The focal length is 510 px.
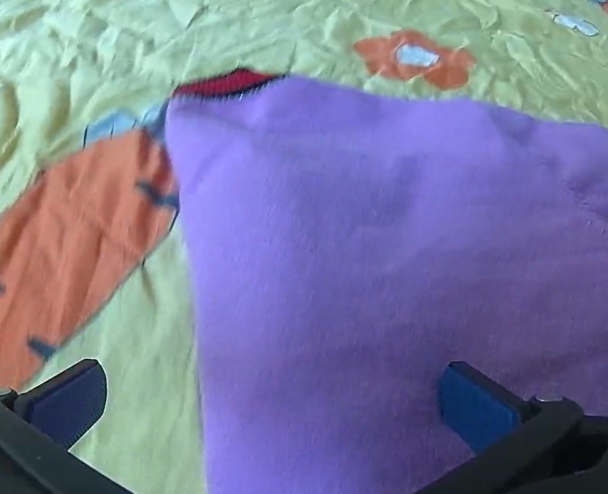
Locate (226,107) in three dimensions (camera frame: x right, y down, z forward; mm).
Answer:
(-42, -77, 270)

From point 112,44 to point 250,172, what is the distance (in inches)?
9.43

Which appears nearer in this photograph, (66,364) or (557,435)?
(557,435)

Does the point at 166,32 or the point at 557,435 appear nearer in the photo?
the point at 557,435

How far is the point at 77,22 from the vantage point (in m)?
0.397

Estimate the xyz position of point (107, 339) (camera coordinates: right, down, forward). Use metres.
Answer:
(-0.076, 0.036, 0.186)

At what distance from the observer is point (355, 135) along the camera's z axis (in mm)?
252

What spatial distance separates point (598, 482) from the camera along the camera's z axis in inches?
2.45

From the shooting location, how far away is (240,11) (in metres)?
0.418

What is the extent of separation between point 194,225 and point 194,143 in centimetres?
5.5

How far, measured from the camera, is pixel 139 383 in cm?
17.5

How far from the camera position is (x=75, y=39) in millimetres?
371

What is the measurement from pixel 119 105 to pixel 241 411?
224 mm

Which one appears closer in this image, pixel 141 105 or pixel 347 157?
pixel 347 157

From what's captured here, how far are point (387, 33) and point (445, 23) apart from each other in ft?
0.230

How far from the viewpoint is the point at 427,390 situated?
0.485ft

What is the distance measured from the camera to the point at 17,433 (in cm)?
7.3

